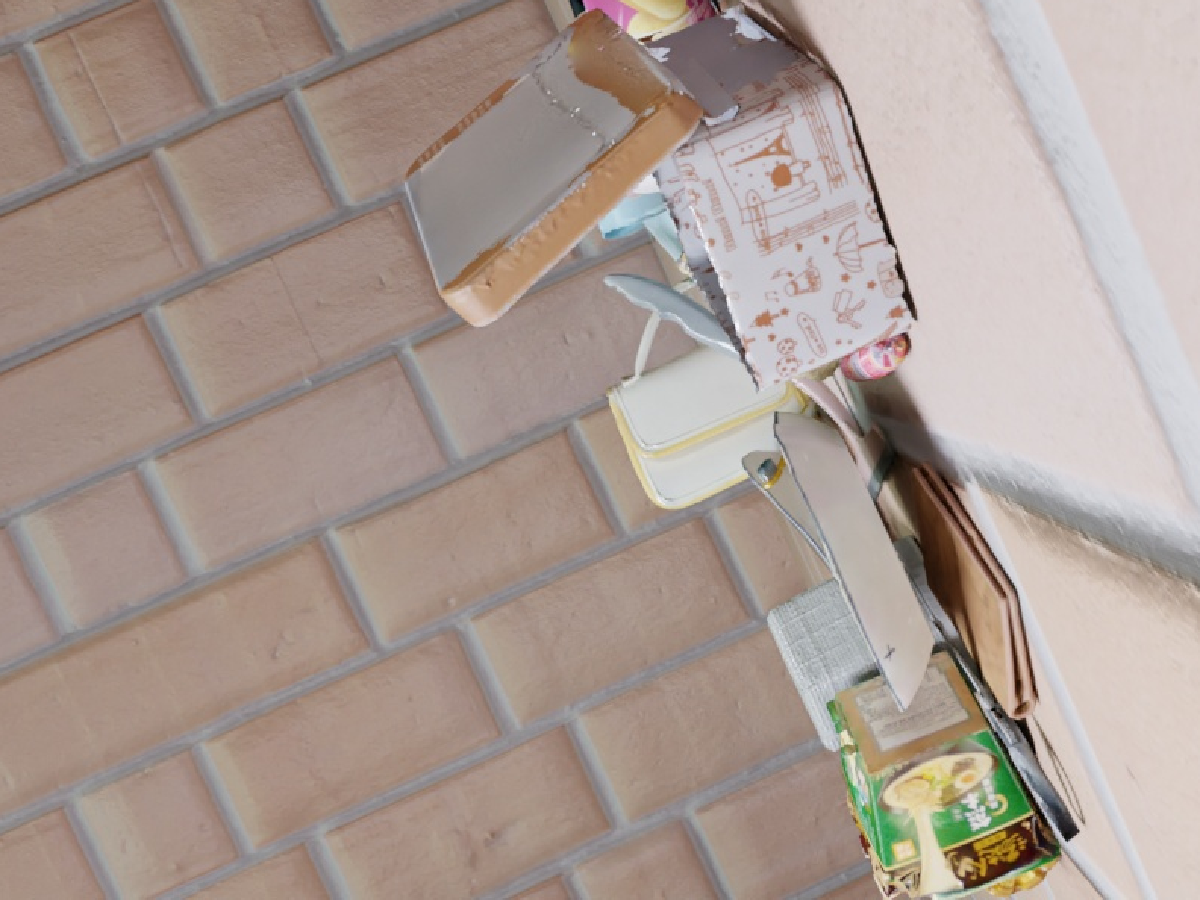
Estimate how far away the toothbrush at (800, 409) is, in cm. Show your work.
Edge pixels: (818, 407), (758, 484)
Physical span across the view ≈ 7.6 cm
Apparent span = √((818 - 758)² + (484 - 407)²) = 98 px
Focal length ≈ 1390 px
Distance from the camera = focal length · physical span / apparent span = 1390 · 7.6 / 98 = 107.8 cm
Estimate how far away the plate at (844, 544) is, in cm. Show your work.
Edge pixels: (780, 414), (916, 695)
Physical span across the view ≈ 17.9 cm
Apparent span = √((916 - 780)² + (695 - 414)²) = 312 px
Distance from the camera = focal length · physical span / apparent span = 1390 · 17.9 / 312 = 79.7 cm
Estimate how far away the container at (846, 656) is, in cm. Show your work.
Edge pixels: (796, 688), (942, 611)
Physical span across the view ≈ 11.2 cm
Apparent span = √((942 - 796)² + (688 - 611)²) = 165 px
Distance from the camera = focal length · physical span / apparent span = 1390 · 11.2 / 165 = 94.4 cm
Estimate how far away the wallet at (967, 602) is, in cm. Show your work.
Edge pixels: (905, 470), (1038, 700)
Physical span across the view ≈ 14.2 cm
Apparent span = √((1038 - 905)² + (700 - 470)²) = 266 px
Distance from the camera = focal length · physical span / apparent span = 1390 · 14.2 / 266 = 74.2 cm
